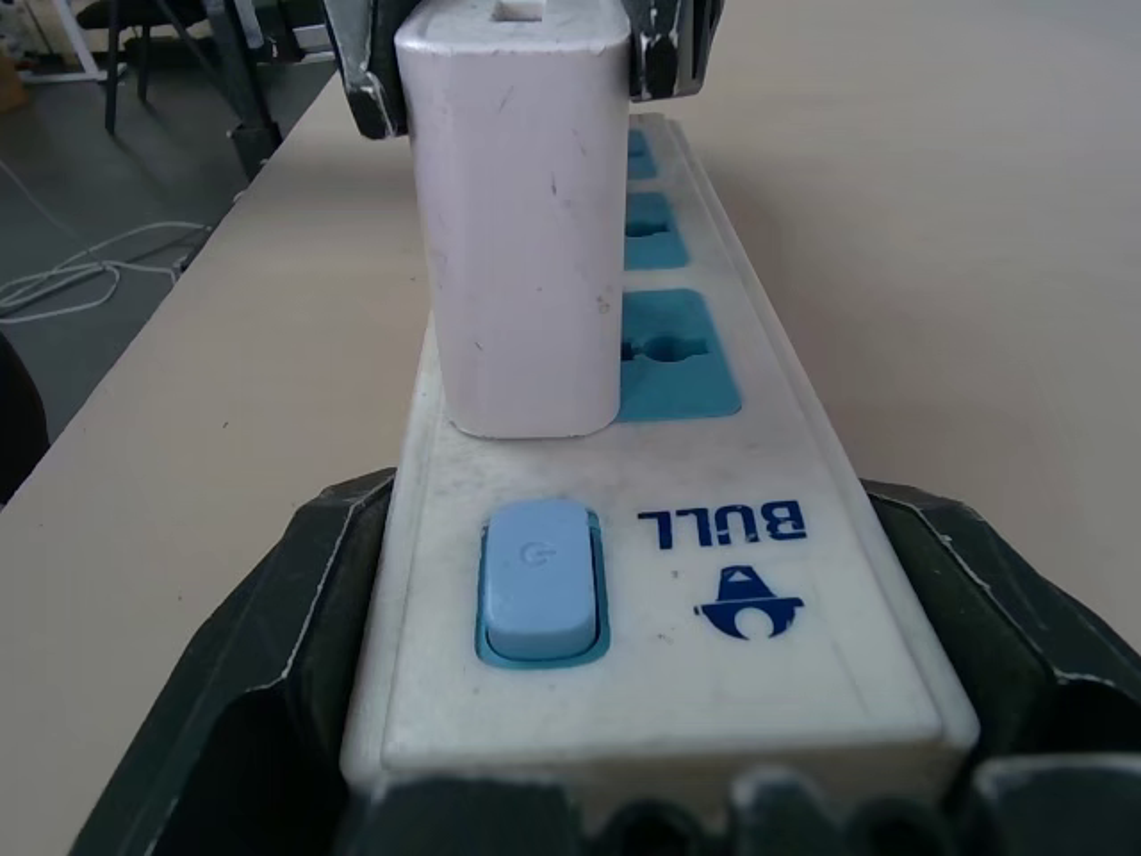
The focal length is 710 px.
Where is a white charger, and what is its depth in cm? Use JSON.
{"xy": [517, 214], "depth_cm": 7.2}
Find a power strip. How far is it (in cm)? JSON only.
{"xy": [715, 589], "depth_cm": 7.0}
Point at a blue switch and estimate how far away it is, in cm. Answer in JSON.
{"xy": [537, 575], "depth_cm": 6.9}
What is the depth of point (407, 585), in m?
0.071
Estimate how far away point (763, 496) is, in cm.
7.8
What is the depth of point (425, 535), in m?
0.076
